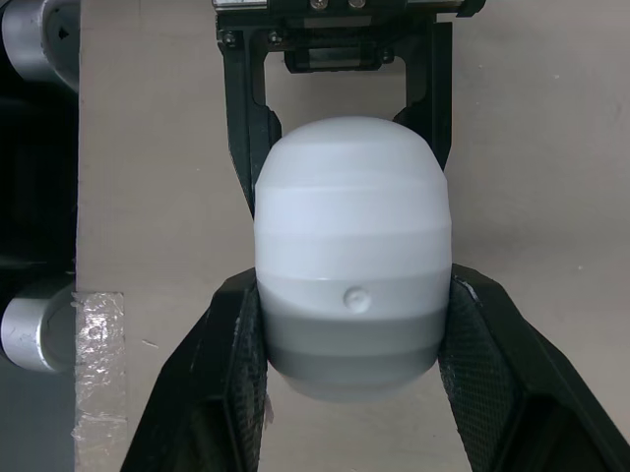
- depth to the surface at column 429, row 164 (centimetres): 8.2
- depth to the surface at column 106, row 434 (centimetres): 21.0
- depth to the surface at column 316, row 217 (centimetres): 7.5
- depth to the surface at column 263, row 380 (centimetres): 8.3
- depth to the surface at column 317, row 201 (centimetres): 7.5
